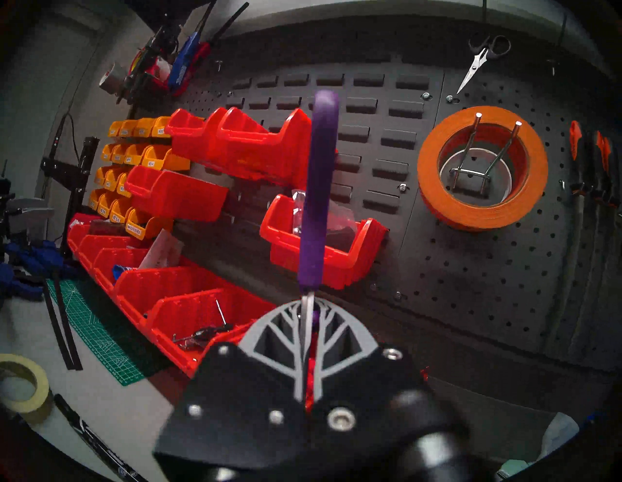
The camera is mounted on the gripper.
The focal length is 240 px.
Question: Compared with the surface at (x=533, y=192), is the surface at (x=224, y=241) closer to the camera?
Answer: No

Question: Report the depth value at the surface at (x=238, y=191). No need to be exact.
Answer: 47 cm

Question: Estimate the true distance between the surface at (x=455, y=288) and the surface at (x=238, y=191). No need to be exact.
Answer: 41 cm

Question: Find the real distance, not the image one, between the surface at (x=224, y=241) and the surface at (x=533, y=192). No need to be exact.
Answer: 48 cm

Question: From the camera, how far is the surface at (x=455, y=288)? No need to be exact.
Answer: 30 cm

Question: How far is the surface at (x=380, y=230) from me, looking through this camera? No need to be exact.
Answer: 28 cm

Question: Find the distance between the surface at (x=167, y=363) and the surface at (x=380, y=230). No need to be exact.
Answer: 41 cm

